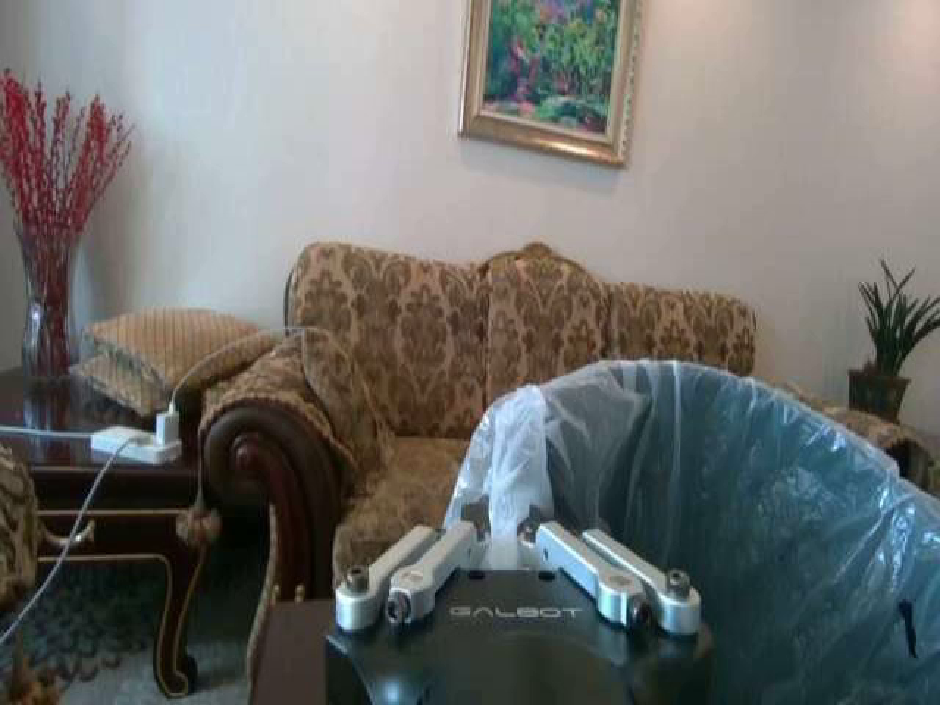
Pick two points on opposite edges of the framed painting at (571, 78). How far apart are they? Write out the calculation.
Actual span ≈ 77.6 cm
Edges: (464, 70), (633, 83)
Span in pixels = √((633 - 464)² + (83 - 70)²) = 169 px
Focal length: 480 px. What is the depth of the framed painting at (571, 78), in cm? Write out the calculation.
Distance = focal length · actual span / span in pixels = 480 · 77.6 / 169 = 220.4 cm
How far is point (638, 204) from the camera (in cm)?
226.2
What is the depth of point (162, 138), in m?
1.773
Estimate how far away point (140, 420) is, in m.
1.361
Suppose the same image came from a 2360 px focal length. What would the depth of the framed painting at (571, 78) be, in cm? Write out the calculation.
Distance = focal length · actual span / span in pixels = 2360 · 77.6 / 169 = 1083.6 cm
